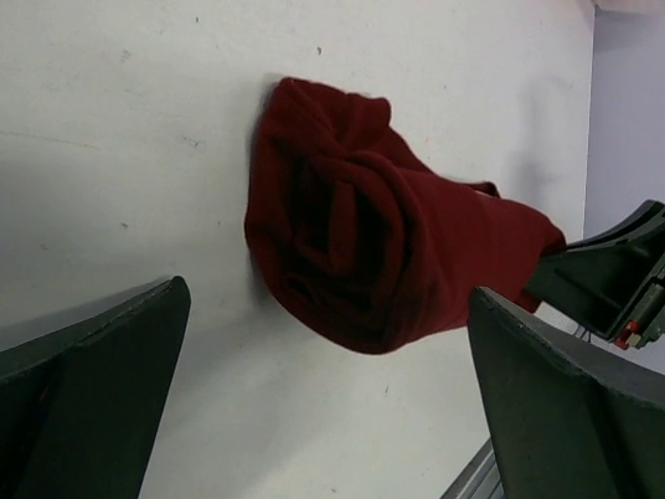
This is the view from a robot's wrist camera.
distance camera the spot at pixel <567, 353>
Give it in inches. 3.6 in.
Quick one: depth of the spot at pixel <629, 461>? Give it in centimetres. 6.3 cm.
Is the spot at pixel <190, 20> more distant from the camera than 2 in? Yes.
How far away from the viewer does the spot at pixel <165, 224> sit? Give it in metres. 0.153 m.
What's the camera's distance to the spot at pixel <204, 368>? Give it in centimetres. 17.0 cm.
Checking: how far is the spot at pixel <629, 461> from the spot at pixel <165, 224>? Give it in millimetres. 133 mm.
